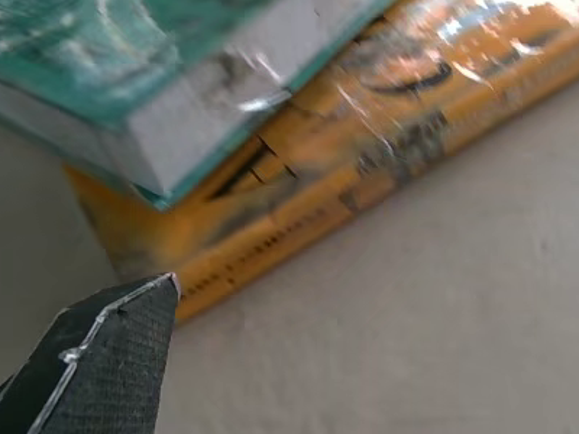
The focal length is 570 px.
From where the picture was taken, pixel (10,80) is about 167 mm away.
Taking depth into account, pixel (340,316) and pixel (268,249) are 30 mm apart.
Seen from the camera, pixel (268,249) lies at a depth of 178 mm.
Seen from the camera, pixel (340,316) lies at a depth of 171 mm.
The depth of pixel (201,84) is 160 mm.
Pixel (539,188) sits 186 mm from the camera.
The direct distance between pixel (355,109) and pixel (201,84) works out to 55 mm.
